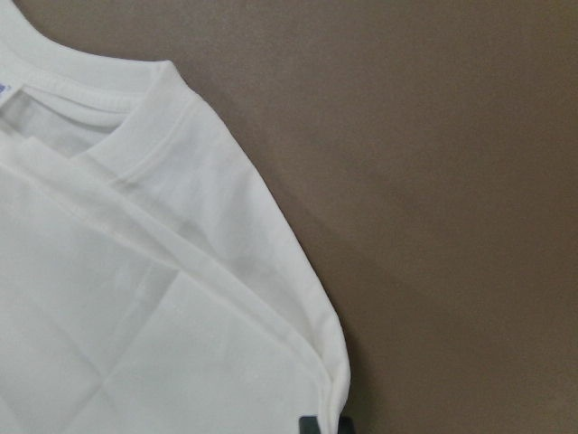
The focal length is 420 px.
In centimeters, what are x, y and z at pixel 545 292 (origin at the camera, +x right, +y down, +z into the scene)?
(10.5, 3.2, 17.2)

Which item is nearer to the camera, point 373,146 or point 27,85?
point 373,146

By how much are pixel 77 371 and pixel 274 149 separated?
0.472 ft

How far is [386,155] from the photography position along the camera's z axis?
0.616ft

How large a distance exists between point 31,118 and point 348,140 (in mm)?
162

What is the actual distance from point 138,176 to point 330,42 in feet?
0.370

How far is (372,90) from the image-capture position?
19.1 cm

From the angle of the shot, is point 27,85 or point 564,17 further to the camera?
point 27,85

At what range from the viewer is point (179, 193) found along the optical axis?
0.202 m

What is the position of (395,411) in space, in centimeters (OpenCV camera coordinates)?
(4.5, 8.3, 17.8)

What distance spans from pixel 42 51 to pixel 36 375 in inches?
6.46

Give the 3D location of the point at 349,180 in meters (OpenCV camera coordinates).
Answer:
(0.027, -0.016, 0.189)

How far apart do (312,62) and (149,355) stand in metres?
0.159

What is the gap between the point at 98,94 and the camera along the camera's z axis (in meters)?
0.206

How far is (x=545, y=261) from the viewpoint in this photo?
0.173 meters

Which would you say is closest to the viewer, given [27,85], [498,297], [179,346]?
[498,297]

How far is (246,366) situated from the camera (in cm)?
18.8

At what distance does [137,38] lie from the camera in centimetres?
21.2

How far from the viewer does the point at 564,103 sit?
0.178 meters

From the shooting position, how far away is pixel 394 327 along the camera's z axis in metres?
0.181

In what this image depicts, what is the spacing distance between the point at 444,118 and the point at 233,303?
0.126 metres

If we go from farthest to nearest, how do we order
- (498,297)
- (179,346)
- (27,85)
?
(27,85), (179,346), (498,297)

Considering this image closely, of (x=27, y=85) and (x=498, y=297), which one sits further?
(x=27, y=85)
